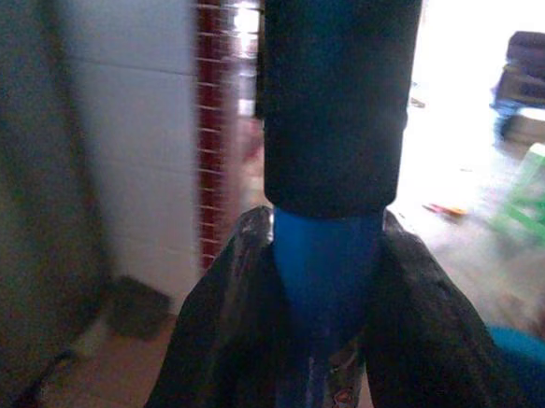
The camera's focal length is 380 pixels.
### What's the range from the camera to the point at <181, 183>?
approximately 36.0 inches

### Along the viewing direction, how far away is the point at <158, 101>?
approximately 33.5 inches

### the depth at the point at <288, 153>?
approximately 2.4 inches

### How far is the point at <194, 120> away from the point at <158, 101>?
approximately 3.8 inches

### What's the distance to the point at <216, 218> from the camera position?
approximately 34.7 inches

### At what distance from the camera does the point at <104, 242> appear?
approximately 38.4 inches

### How far from the point at <288, 153> is the point at <216, 218>?
approximately 32.7 inches

### Estimate how far from the lens the point at <194, 120> is.
approximately 33.1 inches

